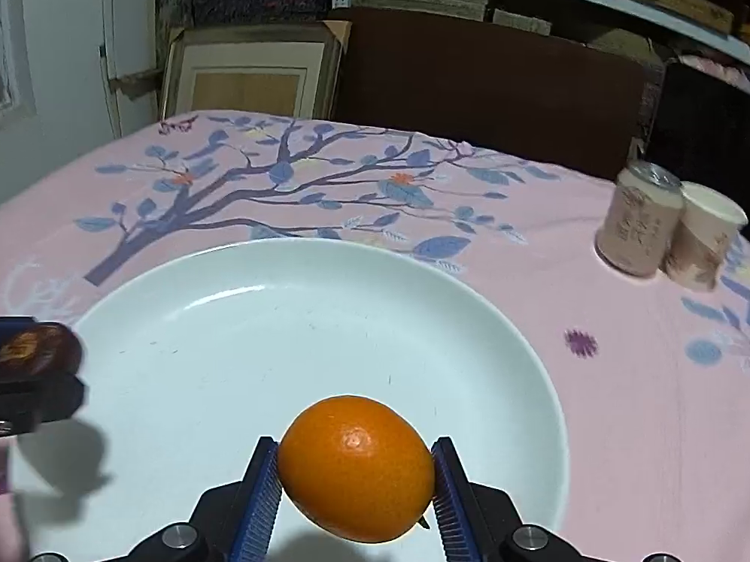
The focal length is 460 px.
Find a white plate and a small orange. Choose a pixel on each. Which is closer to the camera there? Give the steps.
White plate: at (205, 355), depth ≈ 25.1 cm
Small orange: at (356, 466), depth ≈ 10.1 cm
Compare the depths: 10.1 < 25.1
Closer: small orange
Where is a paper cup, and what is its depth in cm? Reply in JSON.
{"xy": [712, 219], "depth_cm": 30.2}
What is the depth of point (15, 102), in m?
0.950
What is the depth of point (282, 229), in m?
0.370
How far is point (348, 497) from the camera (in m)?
0.099
